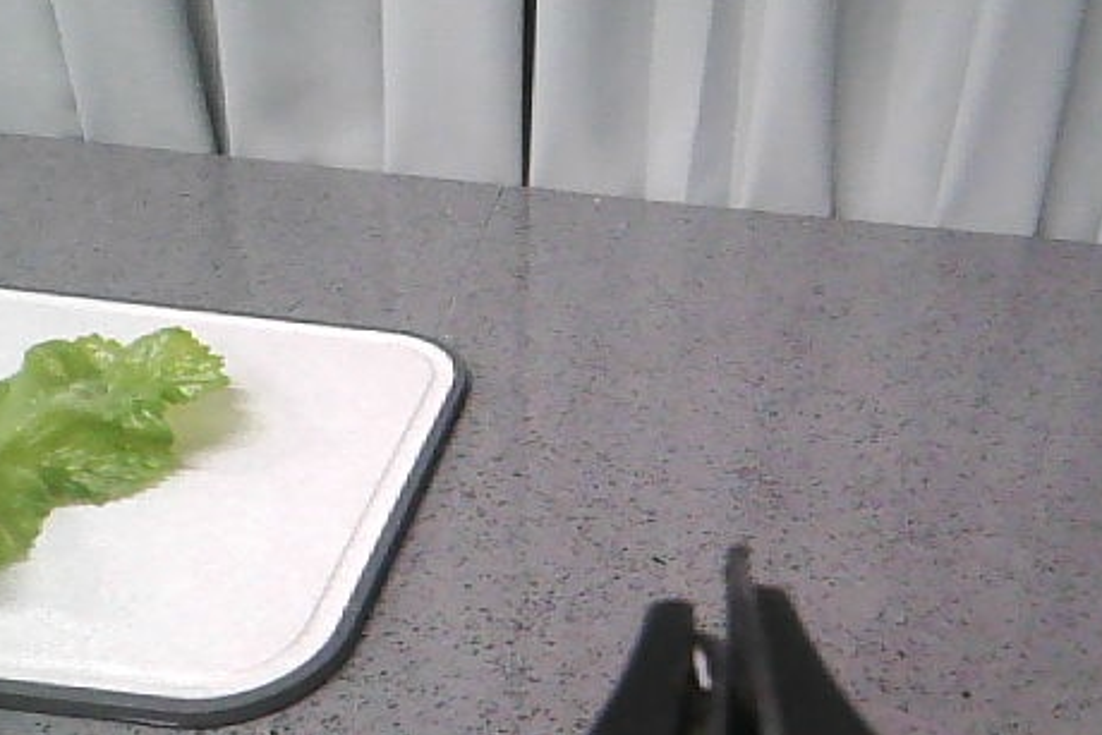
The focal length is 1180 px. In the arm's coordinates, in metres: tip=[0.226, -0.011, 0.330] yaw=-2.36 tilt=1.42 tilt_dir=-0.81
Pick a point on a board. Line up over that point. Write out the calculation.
Board: at (250, 537)
Where the gripper would land: below the image
Offset right in the image ≈ -0.162 m
Offset up in the image ≈ 0.271 m
Image right, in the arm's axes = (cos(yaw), sin(yaw)) = (cos(-2.36), sin(-2.36)) = (-0.710, -0.704)
Image up, in the arm's axes = (-sin(yaw), cos(yaw)) = (0.704, -0.710)
Move = offset right × image right + offset up × image up = -0.162 × (-0.710, -0.704) + 0.271 × (0.704, -0.710) = (0.306, -0.078) m
Goal = tip + move = (0.226, -0.011) + (0.306, -0.078) = (0.532, -0.089) m
Length of the move = √(0.306² + (-0.078)²) = 0.316 m
Lined up already (within 0.02 m)? 0.316 ≥ 0.02, so no
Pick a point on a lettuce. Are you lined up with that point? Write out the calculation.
Lettuce: at (58, 429)
Where the gripper would land: below the image
Offset right in the image ≈ -0.244 m
Offset up in the image ≈ 0.307 m
Image right, in the arm's axes = (cos(yaw), sin(yaw)) = (cos(-2.36), sin(-2.36)) = (-0.710, -0.704)
Image up, in the arm's axes = (-sin(yaw), cos(yaw)) = (0.704, -0.710)
Move = offset right × image right + offset up × image up = -0.244 × (-0.710, -0.704) + 0.307 × (0.704, -0.710) = (0.389, -0.046) m
Goal = tip + move = (0.226, -0.011) + (0.389, -0.046) = (0.615, -0.057) m
Length of the move = √(0.389² + (-0.046)²) = 0.392 m
Lined up (within 0.02 m)? 0.392 ≥ 0.02, so no
